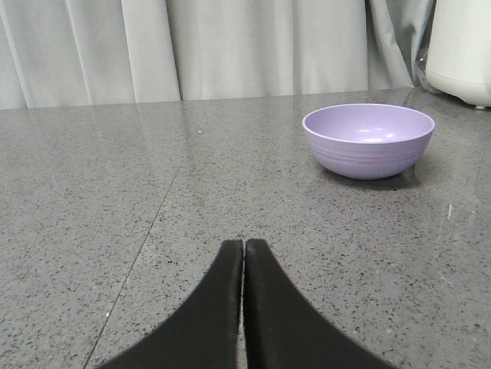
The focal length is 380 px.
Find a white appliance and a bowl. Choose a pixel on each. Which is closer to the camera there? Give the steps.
White appliance: pixel (459, 51), depth ≈ 60.5 cm
Bowl: pixel (379, 146), depth ≈ 35.8 cm
Compare the depths: 35.8 < 60.5
Closer: bowl
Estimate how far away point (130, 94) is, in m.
0.809
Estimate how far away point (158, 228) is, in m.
0.358
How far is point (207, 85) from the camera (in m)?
0.797
